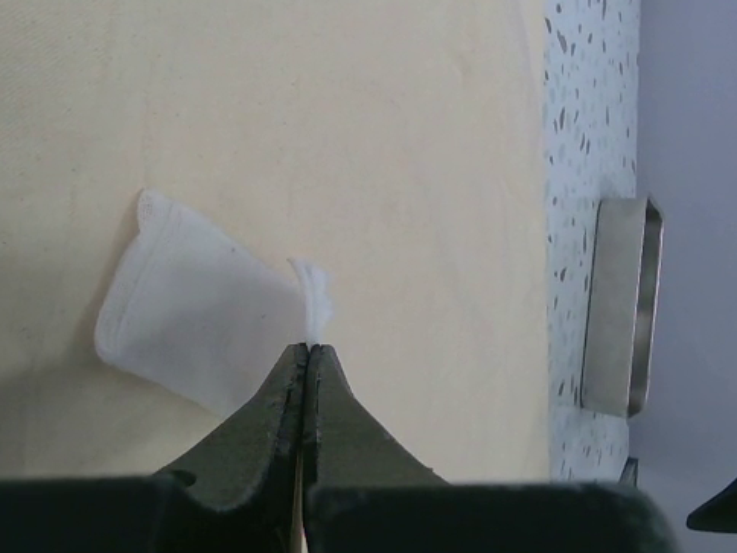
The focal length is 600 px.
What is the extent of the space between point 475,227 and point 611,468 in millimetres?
604

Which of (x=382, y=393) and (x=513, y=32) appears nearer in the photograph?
(x=382, y=393)

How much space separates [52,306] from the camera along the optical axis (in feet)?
0.437

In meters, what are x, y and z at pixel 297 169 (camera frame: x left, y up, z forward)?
(0.024, 0.037, 0.202)

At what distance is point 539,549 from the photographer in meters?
0.032

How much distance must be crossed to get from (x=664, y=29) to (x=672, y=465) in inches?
25.19

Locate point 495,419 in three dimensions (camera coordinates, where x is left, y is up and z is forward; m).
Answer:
(-0.083, -0.094, 0.398)

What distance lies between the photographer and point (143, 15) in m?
0.145

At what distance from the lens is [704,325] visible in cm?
85.4

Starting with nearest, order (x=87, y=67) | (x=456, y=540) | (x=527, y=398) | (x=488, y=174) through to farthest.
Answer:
(x=456, y=540)
(x=87, y=67)
(x=488, y=174)
(x=527, y=398)

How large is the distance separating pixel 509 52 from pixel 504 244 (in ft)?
0.389

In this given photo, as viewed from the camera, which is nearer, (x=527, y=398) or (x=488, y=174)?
(x=488, y=174)

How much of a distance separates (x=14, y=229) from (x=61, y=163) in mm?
18

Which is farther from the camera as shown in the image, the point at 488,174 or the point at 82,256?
the point at 488,174

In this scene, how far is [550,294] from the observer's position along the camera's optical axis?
497 mm

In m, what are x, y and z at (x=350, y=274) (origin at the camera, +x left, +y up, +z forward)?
(0.007, 0.001, 0.236)

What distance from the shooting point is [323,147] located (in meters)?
0.213

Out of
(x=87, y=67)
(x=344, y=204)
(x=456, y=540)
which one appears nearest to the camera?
(x=456, y=540)

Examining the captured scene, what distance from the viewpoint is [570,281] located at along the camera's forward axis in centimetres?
54.8

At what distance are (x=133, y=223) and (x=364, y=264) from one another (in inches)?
4.43

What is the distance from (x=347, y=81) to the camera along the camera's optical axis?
22.1 cm

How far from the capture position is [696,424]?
2.950 ft

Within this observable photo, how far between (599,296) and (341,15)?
485 mm
